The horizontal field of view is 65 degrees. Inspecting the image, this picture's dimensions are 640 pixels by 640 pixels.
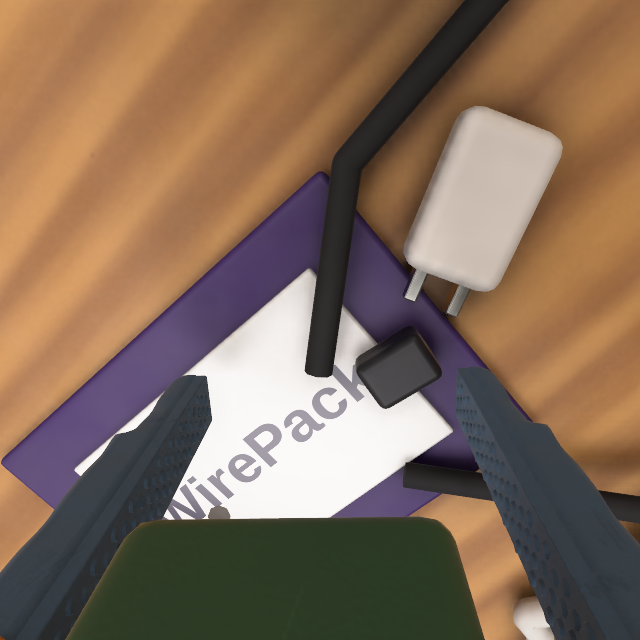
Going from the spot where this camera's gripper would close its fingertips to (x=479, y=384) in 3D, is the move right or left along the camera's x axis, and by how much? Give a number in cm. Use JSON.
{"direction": "right", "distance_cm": 4.3}

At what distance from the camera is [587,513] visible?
0.09 metres

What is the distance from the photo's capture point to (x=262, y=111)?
169mm

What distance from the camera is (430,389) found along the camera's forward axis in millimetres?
193

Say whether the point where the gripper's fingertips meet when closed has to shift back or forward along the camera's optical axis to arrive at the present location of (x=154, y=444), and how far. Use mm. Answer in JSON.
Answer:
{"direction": "back", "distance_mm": 42}

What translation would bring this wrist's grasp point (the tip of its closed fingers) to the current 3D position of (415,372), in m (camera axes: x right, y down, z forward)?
(0.029, -0.006, 0.009)

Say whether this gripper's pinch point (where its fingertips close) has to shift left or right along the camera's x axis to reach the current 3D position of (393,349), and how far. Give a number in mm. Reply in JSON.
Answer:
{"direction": "right", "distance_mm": 22}

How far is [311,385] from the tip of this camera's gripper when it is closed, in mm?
26

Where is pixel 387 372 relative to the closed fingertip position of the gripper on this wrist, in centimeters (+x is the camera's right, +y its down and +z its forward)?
(2.0, -0.6, 0.9)

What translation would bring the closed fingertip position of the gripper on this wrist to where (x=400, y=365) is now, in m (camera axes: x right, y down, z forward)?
(0.024, -0.009, 0.008)

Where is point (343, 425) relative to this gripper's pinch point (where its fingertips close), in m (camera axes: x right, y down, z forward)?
(0.005, 0.016, 0.029)

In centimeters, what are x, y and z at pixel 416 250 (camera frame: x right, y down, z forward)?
(3.1, -2.3, 16.5)

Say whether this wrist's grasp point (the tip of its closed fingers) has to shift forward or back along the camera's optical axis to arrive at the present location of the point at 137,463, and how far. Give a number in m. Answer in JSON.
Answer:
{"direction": "back", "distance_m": 0.049}

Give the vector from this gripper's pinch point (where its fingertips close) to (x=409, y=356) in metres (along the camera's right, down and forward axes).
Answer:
(0.027, -0.012, 0.007)

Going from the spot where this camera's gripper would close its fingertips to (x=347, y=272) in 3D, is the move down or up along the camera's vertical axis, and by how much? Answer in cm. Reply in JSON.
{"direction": "up", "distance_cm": 4.1}

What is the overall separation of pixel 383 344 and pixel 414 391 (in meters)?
0.02

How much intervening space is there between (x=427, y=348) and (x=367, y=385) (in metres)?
0.03

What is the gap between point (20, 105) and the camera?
0.563 ft

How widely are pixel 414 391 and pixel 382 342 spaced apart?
0.82 inches

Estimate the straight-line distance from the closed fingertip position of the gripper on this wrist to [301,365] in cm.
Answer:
2.6
